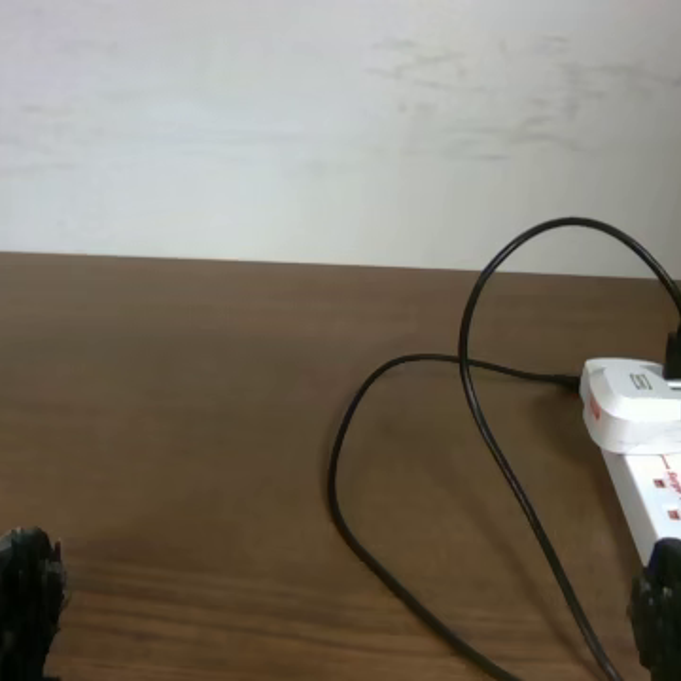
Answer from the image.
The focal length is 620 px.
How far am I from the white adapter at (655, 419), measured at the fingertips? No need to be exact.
~285 mm.

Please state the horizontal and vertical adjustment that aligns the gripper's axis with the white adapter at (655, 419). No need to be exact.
Right 160 mm, then down 104 mm.

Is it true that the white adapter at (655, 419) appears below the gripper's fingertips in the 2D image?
No.

